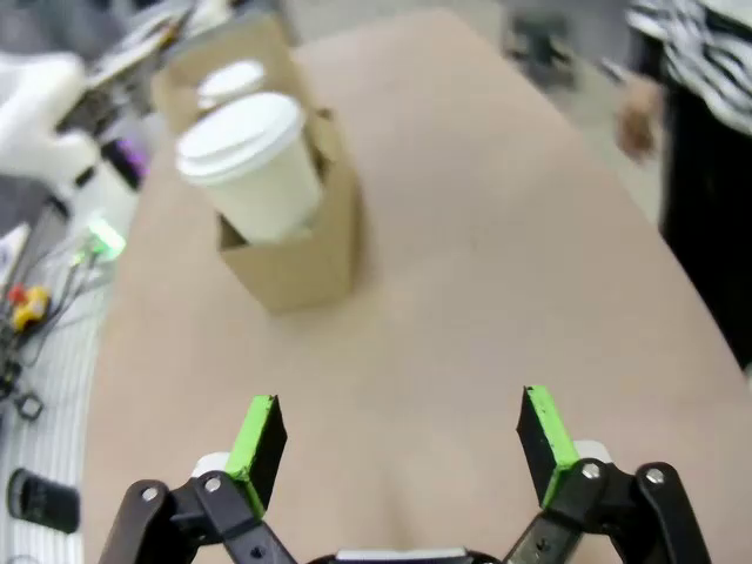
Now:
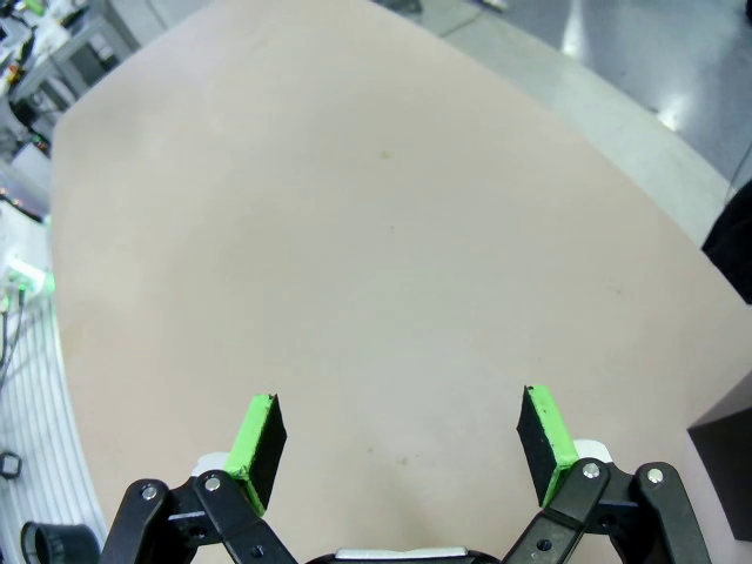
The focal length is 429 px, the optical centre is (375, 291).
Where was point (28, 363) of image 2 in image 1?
[81, 321]
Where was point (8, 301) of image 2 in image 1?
[83, 256]
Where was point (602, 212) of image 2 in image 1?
[690, 377]
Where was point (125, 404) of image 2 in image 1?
[137, 409]
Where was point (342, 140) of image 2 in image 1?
[436, 212]
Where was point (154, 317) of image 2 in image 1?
[192, 337]
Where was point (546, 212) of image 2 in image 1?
[630, 361]
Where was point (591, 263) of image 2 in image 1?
[657, 437]
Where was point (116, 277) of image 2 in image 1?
[173, 282]
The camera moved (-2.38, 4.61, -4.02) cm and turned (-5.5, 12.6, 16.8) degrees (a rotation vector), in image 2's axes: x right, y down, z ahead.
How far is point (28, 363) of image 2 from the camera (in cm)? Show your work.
Same point in image 1: (81, 321)
Lens distortion: too large to triangulate
Estimated depth ≈ 60.8 cm
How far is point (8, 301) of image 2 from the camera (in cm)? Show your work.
Same point in image 1: (83, 256)
Lens distortion: too large to triangulate
Estimated depth ≈ 61.4 cm
